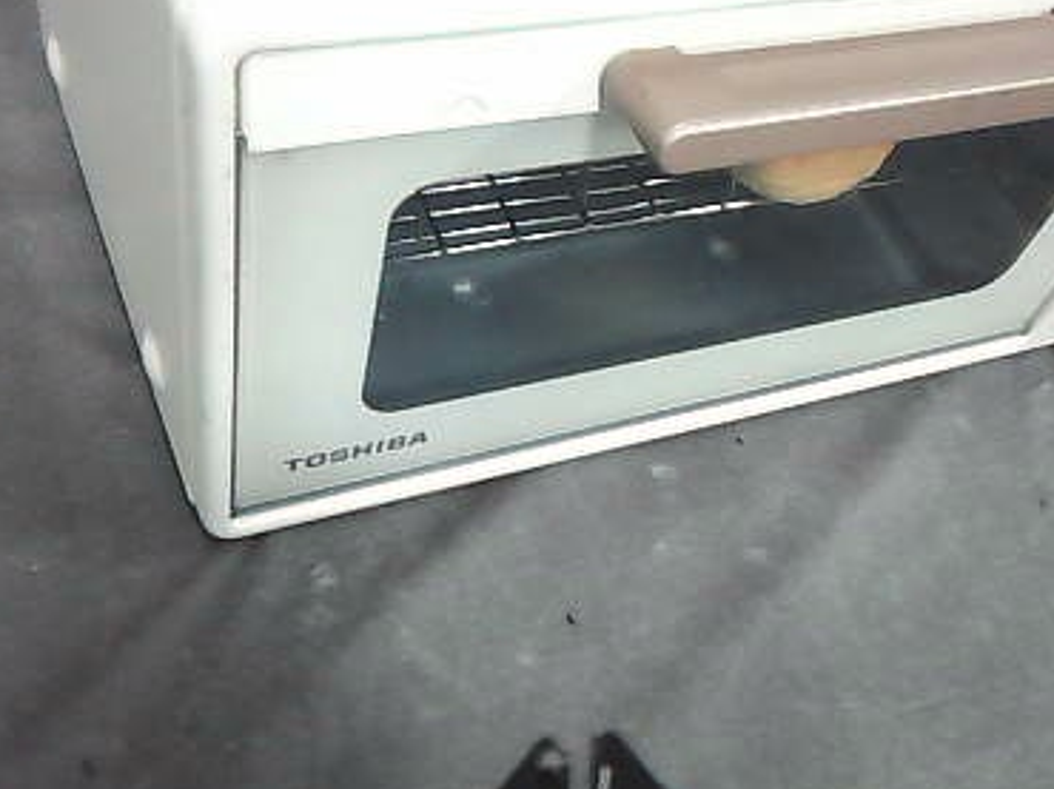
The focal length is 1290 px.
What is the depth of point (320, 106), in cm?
24.7
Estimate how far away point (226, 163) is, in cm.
25.1
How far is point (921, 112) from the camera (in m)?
0.281
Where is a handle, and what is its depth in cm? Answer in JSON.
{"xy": [710, 109], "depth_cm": 25.9}
